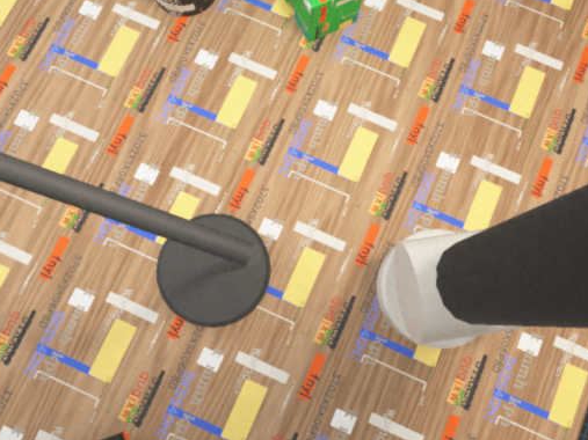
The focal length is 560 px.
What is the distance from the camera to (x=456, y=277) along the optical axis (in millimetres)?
407

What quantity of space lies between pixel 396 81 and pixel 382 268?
22.0 centimetres

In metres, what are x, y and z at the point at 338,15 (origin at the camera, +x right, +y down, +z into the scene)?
(0.049, -0.229, 0.619)

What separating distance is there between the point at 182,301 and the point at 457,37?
17.23 inches

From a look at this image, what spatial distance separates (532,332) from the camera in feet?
1.97

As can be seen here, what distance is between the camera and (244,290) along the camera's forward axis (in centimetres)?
58.5

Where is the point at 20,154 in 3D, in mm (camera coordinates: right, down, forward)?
(-305, -73, 623)

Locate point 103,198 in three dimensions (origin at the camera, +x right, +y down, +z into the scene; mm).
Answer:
(-85, -10, 250)

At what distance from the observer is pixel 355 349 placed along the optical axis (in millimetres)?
595

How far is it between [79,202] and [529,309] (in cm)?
24.2

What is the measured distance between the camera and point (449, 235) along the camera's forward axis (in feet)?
1.64

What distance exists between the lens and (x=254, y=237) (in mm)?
594

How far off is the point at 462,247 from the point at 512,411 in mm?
267

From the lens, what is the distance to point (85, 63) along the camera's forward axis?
25.31 inches

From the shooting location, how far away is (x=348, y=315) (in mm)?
601

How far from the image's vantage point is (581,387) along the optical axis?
1.944ft

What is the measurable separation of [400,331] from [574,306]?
318 mm
